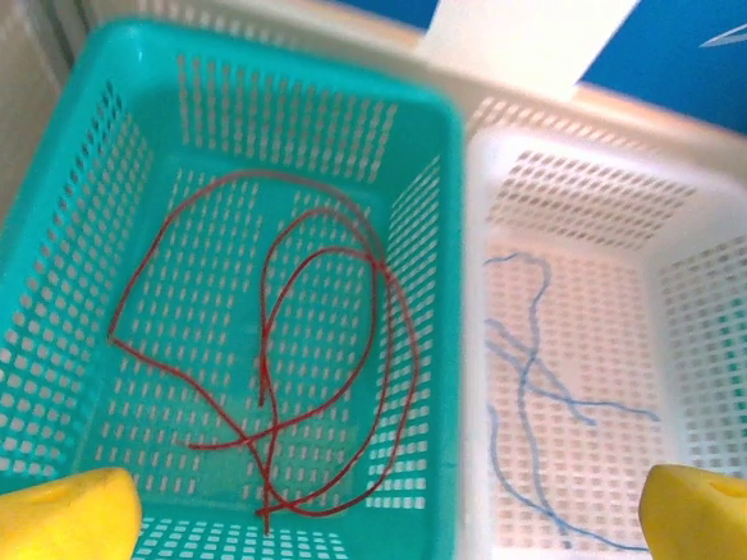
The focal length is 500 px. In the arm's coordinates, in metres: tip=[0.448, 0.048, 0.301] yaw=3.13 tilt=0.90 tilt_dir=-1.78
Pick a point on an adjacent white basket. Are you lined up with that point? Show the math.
Adjacent white basket: pixel (574, 133)
Going straight down, the gripper lands at: (289, 522)
Gap right in the image ≈ 0.211 m
Gap up in the image ≈ 0.299 m
Image right, in the arm's axes = (cos(yaw), sin(yaw)) = (cos(3.13), sin(3.13)) = (-1.000, 0.012)
Image up, in the arm's axes = (-sin(yaw), cos(yaw)) = (-0.012, -1.000)
Move = gap right * image right + gap up * image up = 0.211 * (-1.000, 0.012) + 0.299 * (-0.012, -1.000) = (-0.215, -0.296) m
New position = tip + move = (0.448, 0.048) + (-0.215, -0.296) = (0.233, -0.248) m
Distance to move = sqrt((-0.215)^2 + (-0.296)^2) = 0.366 m
Lined up (within 0.02 m)? 0.366 >= 0.02, so no
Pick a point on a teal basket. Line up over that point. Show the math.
Teal basket: pixel (447, 256)
Going straight down, the gripper lands at: (289, 522)
Gap right in the image ≈ 0.085 m
Gap up in the image ≈ 0.160 m
Image right, in the arm's axes = (cos(yaw), sin(yaw)) = (cos(3.13), sin(3.13)) = (-1.000, 0.012)
Image up, in the arm's axes = (-sin(yaw), cos(yaw)) = (-0.012, -1.000)
Move = gap right * image right + gap up * image up = 0.085 * (-1.000, 0.012) + 0.160 * (-0.012, -1.000) = (-0.087, -0.159) m
New position = tip + move = (0.448, 0.048) + (-0.087, -0.159) = (0.361, -0.111) m
Distance to move = sqrt((-0.087)^2 + (-0.159)^2) = 0.181 m
Lined up before the move (within 0.02 m)? 0.181 >= 0.02, so no
